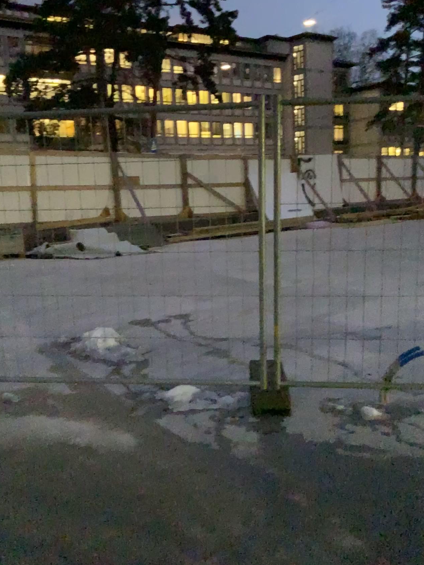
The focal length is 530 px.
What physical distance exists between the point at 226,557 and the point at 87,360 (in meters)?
2.52

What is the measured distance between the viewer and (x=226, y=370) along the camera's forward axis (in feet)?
13.5

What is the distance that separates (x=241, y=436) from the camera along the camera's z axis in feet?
10.3

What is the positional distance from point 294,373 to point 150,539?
2.09 meters

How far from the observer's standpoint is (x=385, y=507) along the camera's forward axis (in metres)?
2.46

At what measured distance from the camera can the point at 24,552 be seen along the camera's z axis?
2.22 meters

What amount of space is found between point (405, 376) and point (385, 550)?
1.86 meters

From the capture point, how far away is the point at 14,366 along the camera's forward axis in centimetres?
421

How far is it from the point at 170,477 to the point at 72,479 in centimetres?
50

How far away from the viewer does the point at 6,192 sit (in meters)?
3.60

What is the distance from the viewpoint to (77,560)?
2.17 m

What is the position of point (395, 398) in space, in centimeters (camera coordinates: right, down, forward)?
(121, 77, 356)

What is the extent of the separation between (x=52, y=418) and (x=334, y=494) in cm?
182

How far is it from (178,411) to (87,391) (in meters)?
0.76

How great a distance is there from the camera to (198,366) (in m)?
4.21

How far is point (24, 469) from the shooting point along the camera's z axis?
2.83 metres

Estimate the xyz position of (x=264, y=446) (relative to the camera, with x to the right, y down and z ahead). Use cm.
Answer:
(29, 93, 303)

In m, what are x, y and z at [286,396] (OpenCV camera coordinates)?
(0.50, 0.76, 3.59)
